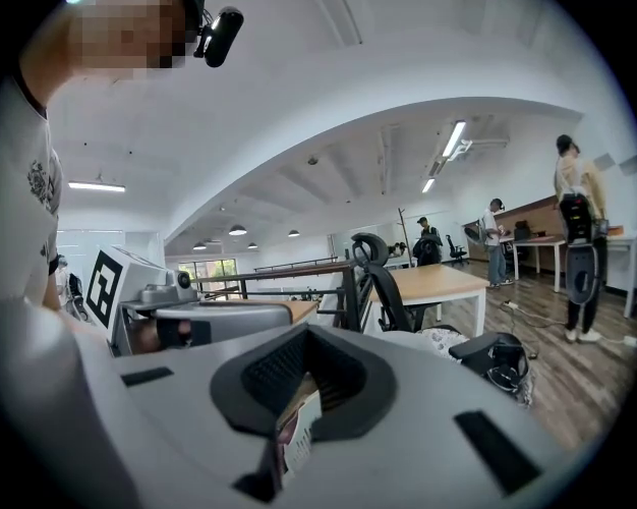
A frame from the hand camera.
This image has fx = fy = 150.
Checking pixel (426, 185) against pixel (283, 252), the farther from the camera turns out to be pixel (283, 252).
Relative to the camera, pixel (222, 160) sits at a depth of 177 centimetres.
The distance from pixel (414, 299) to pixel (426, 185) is 497 centimetres.
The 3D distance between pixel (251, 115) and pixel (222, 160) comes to 75 centimetres.
